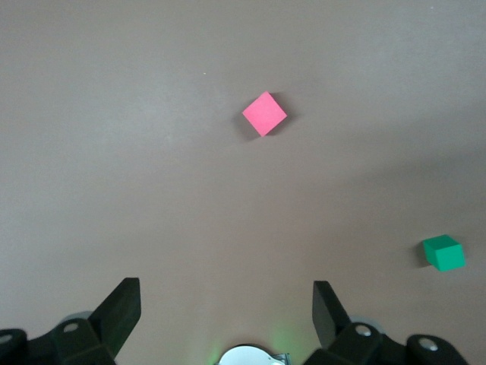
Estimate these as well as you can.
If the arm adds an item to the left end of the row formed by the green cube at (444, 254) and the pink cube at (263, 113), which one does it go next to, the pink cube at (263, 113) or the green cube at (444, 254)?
The pink cube.
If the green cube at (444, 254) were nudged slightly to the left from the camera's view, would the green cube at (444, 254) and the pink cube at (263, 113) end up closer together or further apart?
Closer together.
